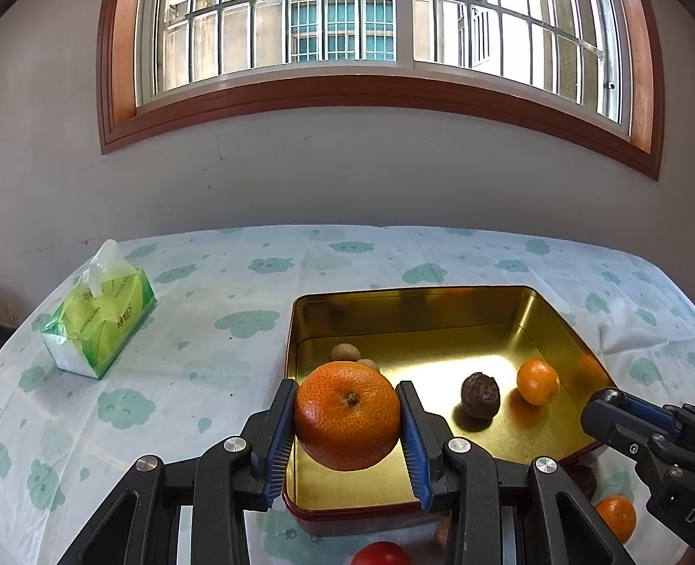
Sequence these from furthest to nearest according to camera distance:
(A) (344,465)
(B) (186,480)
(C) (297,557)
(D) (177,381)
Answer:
(D) (177,381)
(C) (297,557)
(A) (344,465)
(B) (186,480)

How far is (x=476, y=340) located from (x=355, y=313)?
12.2 centimetres

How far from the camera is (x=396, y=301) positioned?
10.35 inches

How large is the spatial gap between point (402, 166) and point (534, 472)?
0.601 metres

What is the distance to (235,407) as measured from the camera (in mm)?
207

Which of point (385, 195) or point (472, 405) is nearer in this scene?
point (472, 405)

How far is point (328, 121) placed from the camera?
543mm

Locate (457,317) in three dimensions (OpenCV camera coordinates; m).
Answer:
(0.107, 0.033, 0.279)

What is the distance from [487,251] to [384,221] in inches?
9.89

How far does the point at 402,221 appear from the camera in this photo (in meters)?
0.639

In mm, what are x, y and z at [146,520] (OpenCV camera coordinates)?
(-44, 50, 39)

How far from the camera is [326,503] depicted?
0.475 feet

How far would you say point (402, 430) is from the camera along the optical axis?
95 millimetres

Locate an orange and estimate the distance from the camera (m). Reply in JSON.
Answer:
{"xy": [346, 416], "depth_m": 0.090}

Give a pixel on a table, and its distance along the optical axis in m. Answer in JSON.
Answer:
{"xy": [159, 321], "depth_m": 0.298}

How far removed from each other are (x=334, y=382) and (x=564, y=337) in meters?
0.230

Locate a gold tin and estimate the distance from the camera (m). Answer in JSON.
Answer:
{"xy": [422, 295], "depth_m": 0.263}

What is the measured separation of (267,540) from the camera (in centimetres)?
12.1

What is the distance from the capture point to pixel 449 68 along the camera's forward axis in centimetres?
54.7

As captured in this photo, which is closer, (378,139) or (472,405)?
(472,405)
